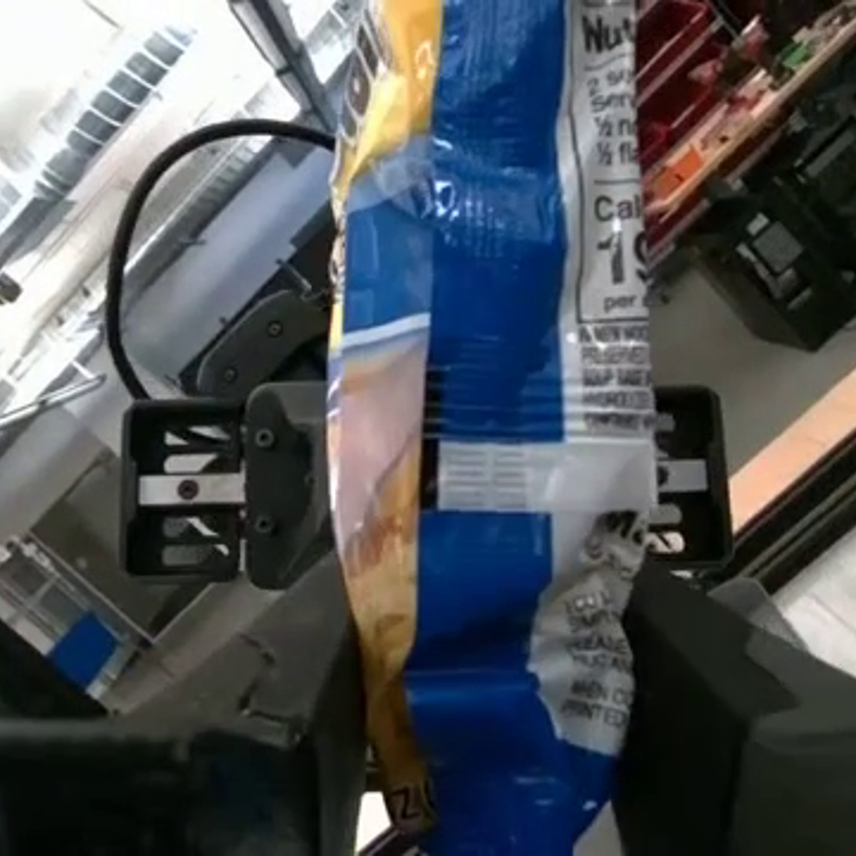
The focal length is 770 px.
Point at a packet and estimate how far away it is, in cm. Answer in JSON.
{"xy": [491, 360], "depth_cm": 7.7}
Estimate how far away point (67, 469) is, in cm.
473.1
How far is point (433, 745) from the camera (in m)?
0.077
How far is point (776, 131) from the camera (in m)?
2.583
